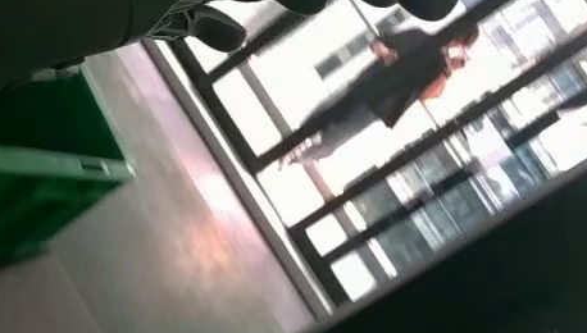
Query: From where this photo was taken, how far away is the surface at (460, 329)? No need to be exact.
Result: The camera is 32 cm from the surface at (460, 329).
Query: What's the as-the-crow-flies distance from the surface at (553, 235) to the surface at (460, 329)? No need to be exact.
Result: About 8 cm, straight-line.
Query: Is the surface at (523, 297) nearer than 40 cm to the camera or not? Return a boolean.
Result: True
